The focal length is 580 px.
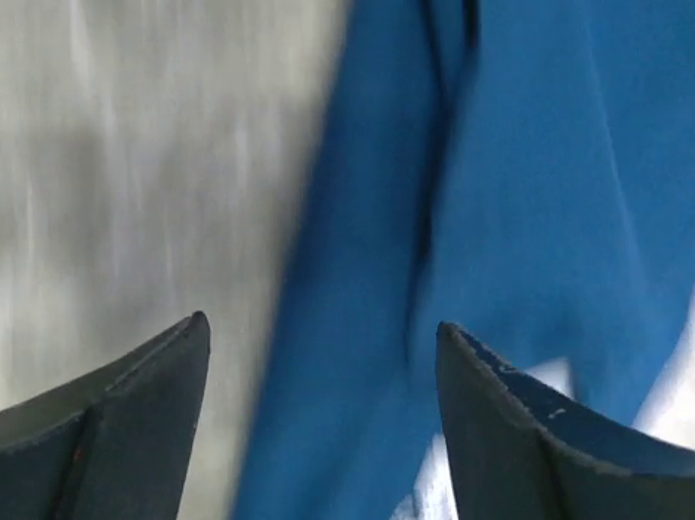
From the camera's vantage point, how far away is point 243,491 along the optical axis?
0.641 feet

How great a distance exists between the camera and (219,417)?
0.18m

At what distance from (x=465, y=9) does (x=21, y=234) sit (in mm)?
131

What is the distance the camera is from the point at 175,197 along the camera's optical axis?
0.15 metres

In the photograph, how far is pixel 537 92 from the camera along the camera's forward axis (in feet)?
0.62

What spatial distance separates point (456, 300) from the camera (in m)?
0.21

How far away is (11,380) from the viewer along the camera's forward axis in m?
0.14

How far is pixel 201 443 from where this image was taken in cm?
18.0

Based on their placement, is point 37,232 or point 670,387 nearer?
point 37,232

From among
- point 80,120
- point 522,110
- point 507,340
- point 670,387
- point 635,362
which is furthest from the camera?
point 670,387

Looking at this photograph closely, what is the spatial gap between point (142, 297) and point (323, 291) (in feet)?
0.17

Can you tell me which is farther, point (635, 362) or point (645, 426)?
point (645, 426)

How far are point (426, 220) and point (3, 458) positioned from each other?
0.469 ft

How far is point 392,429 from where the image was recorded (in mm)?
220

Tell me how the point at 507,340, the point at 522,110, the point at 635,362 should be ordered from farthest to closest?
the point at 635,362 > the point at 507,340 > the point at 522,110

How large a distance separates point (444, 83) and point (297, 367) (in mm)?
98

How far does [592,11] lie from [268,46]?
0.372 ft

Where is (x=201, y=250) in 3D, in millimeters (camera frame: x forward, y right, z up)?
(156, -39, 3)

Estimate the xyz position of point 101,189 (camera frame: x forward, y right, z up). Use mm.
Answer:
(137, -59, 17)

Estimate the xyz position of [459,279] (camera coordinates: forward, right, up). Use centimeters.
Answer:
(20.5, 3.9, -0.7)

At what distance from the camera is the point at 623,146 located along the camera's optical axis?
0.732ft

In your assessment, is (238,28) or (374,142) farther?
(374,142)
